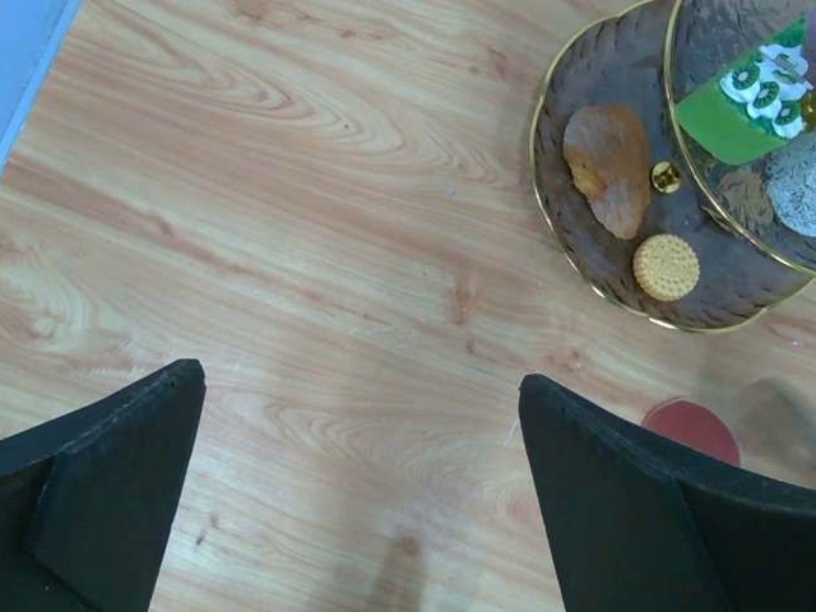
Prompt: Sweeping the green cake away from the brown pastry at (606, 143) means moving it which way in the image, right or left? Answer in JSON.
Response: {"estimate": "right"}

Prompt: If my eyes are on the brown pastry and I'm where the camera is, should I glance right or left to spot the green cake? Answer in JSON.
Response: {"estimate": "right"}

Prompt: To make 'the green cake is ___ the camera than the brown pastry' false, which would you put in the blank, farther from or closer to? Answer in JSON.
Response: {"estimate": "farther from"}

